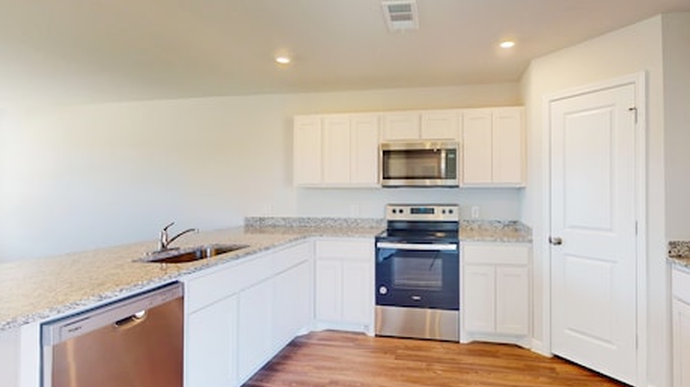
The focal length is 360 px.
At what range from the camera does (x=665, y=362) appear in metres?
2.01

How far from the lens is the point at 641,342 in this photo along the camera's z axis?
2.12 metres

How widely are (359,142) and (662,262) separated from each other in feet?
8.87

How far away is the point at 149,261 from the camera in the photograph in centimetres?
245

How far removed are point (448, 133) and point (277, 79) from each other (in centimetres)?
182

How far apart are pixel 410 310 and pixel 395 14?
2463 mm

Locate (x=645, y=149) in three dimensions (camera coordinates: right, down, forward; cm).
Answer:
(198, -29, 208)

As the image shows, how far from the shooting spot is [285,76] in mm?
3659

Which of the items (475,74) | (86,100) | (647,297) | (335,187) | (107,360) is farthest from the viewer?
(86,100)

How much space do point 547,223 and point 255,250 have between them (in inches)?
89.7

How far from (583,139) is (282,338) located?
284 centimetres

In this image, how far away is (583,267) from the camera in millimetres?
2467

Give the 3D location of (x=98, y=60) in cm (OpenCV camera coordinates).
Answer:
(-210, -117, 345)

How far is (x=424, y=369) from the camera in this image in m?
2.68

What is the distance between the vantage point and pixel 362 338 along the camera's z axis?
3.35 meters

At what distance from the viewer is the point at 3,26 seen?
9.17 ft

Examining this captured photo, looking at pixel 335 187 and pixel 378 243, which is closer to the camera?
pixel 378 243

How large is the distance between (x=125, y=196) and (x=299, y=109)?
2596 mm

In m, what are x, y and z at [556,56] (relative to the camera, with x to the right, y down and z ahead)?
(1.73, -1.12, 2.66)

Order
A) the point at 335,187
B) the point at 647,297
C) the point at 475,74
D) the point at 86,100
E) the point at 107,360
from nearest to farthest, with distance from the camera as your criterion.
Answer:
the point at 107,360
the point at 647,297
the point at 475,74
the point at 335,187
the point at 86,100

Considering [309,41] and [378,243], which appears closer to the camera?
[309,41]

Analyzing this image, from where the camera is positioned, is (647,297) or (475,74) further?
(475,74)

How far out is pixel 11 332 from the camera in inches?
55.0
